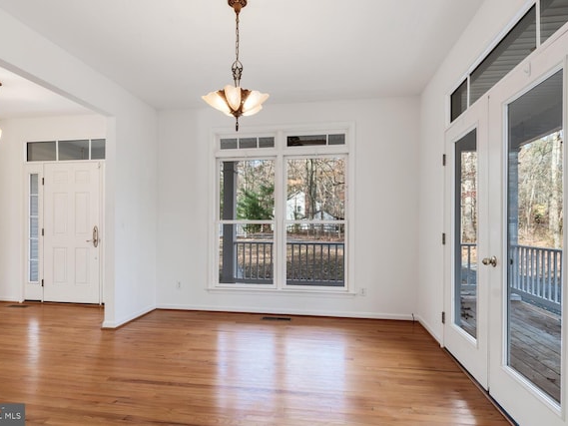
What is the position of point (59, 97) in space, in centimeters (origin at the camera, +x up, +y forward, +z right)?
(151, 434, -293)

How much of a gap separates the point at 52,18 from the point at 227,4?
1459 mm

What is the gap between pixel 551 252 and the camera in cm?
185

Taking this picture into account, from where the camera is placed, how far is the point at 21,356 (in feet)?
10.2

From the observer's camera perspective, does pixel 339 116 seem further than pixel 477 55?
Yes

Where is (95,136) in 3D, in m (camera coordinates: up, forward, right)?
(1.19, 5.16, -2.92)

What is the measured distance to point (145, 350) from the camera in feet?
10.9

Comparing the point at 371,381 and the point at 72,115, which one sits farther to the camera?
the point at 72,115

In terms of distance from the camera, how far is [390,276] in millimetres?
4518

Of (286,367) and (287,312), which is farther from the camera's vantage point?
(287,312)

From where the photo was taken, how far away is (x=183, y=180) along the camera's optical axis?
16.2ft

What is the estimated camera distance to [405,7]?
2638mm

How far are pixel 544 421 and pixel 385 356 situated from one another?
1477 mm

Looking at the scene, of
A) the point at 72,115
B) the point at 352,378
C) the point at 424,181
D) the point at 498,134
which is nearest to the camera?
the point at 498,134

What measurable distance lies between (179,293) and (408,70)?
4.16m

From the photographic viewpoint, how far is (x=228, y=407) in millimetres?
2301

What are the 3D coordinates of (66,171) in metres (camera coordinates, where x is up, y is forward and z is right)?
(0.66, 5.22, -3.41)

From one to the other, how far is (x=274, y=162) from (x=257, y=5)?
242 centimetres

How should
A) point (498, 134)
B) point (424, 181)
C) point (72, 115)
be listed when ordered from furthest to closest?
1. point (72, 115)
2. point (424, 181)
3. point (498, 134)

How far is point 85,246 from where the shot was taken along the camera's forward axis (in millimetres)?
5134

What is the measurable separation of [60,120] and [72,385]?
4.30 meters

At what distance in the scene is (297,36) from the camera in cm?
303

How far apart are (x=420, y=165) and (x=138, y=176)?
3732 mm
